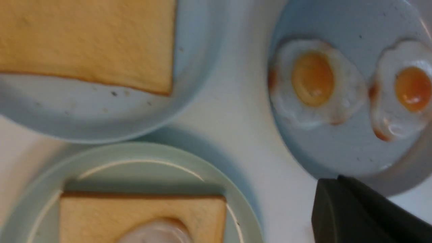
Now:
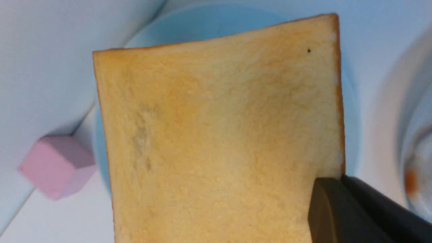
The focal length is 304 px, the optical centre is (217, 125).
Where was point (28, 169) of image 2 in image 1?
out of view
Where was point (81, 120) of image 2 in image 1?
out of view
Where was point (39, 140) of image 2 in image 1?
out of view
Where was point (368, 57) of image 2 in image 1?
out of view
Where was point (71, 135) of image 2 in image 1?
out of view
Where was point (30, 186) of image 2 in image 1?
out of view
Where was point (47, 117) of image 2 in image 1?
out of view
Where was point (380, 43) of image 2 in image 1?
out of view
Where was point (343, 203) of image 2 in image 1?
on the gripper
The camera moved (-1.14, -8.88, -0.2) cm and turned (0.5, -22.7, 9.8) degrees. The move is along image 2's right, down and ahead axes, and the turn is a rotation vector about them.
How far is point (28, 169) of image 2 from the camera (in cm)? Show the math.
Same point in image 1: out of view, so can't triangulate
Estimated depth ~ 22.8 cm
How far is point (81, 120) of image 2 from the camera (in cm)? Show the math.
Same point in image 1: out of view, so can't triangulate
Estimated depth ~ 24.7 cm
